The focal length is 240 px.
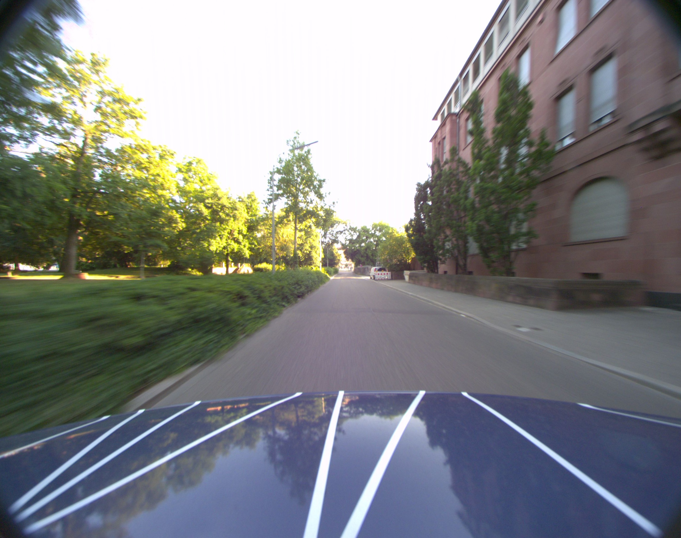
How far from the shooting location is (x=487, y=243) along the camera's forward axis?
1108 centimetres

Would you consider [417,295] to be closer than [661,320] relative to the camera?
No

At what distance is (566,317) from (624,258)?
3518 mm

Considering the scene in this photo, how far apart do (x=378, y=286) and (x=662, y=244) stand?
17.0 metres

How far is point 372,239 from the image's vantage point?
256 ft

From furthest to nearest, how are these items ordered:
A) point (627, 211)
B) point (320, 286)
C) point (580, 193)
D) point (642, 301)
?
1. point (320, 286)
2. point (580, 193)
3. point (627, 211)
4. point (642, 301)

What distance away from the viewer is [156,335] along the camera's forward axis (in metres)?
3.74

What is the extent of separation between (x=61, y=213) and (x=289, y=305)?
86.9 feet

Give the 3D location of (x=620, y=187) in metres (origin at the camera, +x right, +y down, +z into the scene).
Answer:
(10.14, -3.04, 8.70)

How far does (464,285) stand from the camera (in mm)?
13617

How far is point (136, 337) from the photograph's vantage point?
3246 mm

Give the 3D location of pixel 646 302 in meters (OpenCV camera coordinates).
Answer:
(9.75, 0.99, 7.66)

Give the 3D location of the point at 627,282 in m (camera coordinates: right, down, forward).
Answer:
(9.82, 0.37, 8.23)

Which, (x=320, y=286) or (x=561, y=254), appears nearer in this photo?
(x=561, y=254)

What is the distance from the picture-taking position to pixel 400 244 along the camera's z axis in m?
31.6

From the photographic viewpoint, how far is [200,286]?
7.11 metres

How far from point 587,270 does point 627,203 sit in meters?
2.62

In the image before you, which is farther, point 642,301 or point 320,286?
point 320,286

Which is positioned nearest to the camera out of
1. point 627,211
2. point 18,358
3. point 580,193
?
point 18,358

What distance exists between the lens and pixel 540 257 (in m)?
11.9

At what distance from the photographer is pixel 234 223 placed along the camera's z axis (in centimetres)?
2900

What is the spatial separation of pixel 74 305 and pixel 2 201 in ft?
72.2

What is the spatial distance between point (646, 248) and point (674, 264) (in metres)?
0.83
